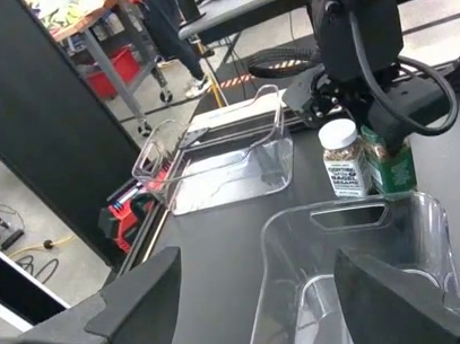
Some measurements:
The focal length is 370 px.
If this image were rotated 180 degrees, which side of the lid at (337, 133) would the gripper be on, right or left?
right
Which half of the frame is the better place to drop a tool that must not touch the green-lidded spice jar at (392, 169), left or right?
left
